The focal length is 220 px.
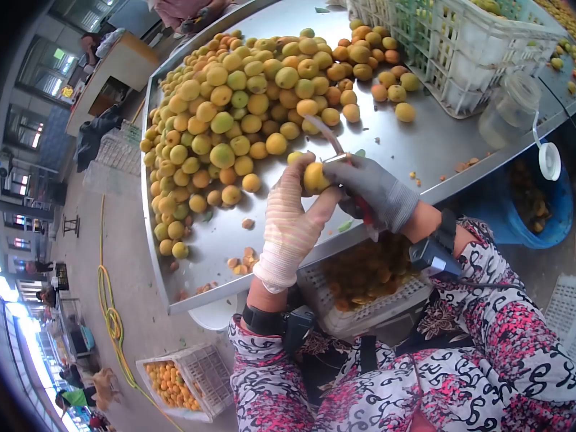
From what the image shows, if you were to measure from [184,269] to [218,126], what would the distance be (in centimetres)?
36.5

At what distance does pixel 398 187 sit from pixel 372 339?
12.70 inches

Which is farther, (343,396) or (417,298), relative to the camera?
(417,298)

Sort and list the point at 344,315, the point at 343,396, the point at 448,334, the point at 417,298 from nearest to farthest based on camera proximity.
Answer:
the point at 343,396 < the point at 448,334 < the point at 417,298 < the point at 344,315

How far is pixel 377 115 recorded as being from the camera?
0.404 m

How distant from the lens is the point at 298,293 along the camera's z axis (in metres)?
0.539

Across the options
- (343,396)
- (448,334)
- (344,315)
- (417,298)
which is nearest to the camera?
(343,396)

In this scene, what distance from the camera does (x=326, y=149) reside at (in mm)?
442

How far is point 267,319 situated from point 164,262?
0.436m

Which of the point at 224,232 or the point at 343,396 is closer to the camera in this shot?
the point at 343,396

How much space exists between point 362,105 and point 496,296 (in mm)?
438

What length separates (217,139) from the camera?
467 millimetres

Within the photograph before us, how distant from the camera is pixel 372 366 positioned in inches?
12.47

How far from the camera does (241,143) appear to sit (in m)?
0.435

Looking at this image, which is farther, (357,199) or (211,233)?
(211,233)

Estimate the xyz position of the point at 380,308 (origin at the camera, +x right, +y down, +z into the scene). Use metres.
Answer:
(0.237, 0.242, 0.500)

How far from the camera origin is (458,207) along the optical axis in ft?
1.529

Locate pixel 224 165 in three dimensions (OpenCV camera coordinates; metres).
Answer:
(-0.137, -0.107, 0.449)

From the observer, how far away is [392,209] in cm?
23.7

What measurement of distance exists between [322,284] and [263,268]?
16.05 inches

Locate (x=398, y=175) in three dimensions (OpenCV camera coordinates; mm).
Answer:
(205, -77, 372)

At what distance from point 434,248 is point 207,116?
45.1cm

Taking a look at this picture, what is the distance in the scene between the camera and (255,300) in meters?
0.268
